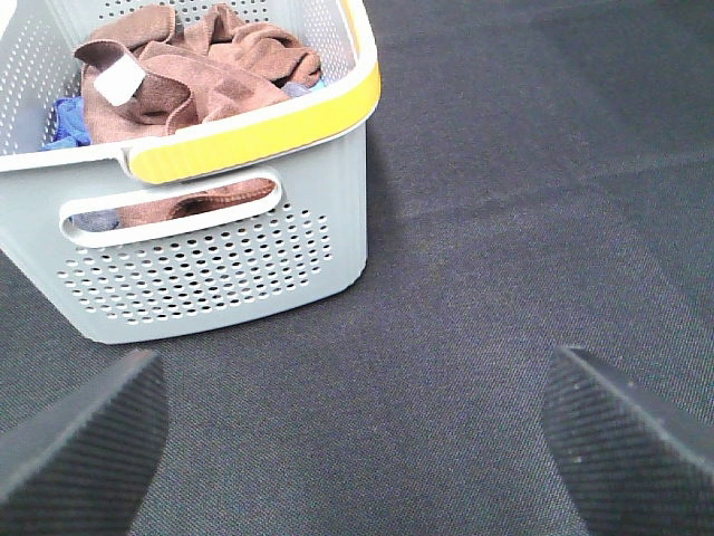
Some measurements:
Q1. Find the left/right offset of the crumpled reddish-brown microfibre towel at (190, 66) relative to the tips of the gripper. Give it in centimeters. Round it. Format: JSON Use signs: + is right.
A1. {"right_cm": -14}

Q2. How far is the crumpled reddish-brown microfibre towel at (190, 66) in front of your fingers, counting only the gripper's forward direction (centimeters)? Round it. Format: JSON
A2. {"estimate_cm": 42}

